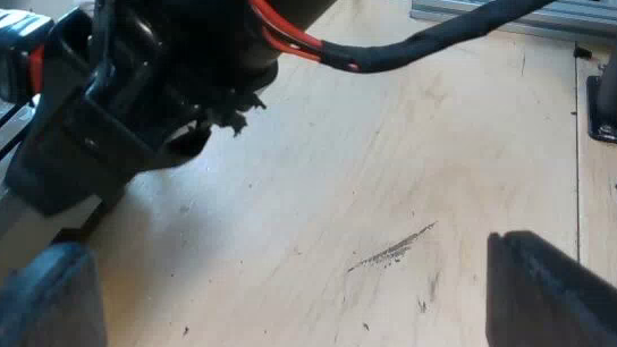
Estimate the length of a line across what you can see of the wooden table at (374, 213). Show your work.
Real size ≈ 26.5 cm
Endpoints: (110, 213), (575, 213)
Size in the image = 575 - 110 = 465 px
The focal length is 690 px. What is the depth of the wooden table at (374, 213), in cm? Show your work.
Depth = focal length * real size / size in the image = 690 * 26.5 / 465 = 39.3 cm
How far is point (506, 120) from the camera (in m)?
0.47
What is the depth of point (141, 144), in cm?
22.1
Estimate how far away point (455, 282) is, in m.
0.35
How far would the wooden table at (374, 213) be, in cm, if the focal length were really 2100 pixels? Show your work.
Depth = focal length * real size / size in the image = 2100 * 26.5 / 465 = 119.7 cm
